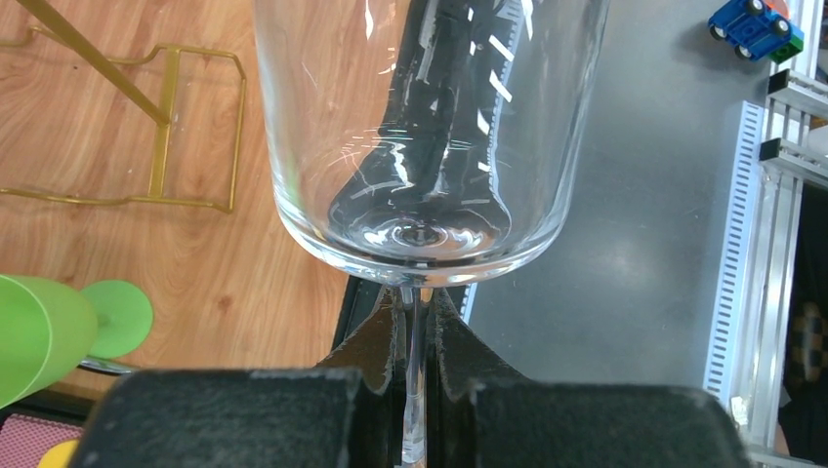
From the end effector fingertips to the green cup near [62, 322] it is 25.5 centimetres.
